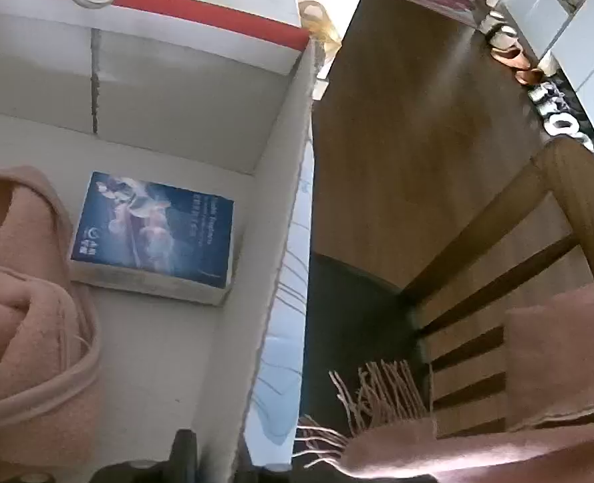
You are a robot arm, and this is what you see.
What distance is the surface at (101, 439) from the camera at?
Roughly 18.9 cm from the viewpoint.
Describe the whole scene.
The view looks down into an open white box that holds a small blue packet or book and a folded piece of pink fabric. To the right is a chair with a fringed pink cloth draped over it. Beyond it, a dark floor leads to a row of shoes along the far edge.
Which is closer to where the photo was taken from, the surface at (355, 31) or the blue book near (156, 233)?
Pretty sure it's the blue book near (156, 233).
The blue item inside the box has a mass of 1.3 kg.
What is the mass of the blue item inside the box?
The blue item inside the box has a mass of 1.3 kg.
Does the surface at (384, 11) appear deeper in the image than the surface at (433, 267)? (yes/no)
Yes.
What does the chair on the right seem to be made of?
The chair seems to be made of wood.
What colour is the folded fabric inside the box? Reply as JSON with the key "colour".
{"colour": "pink"}
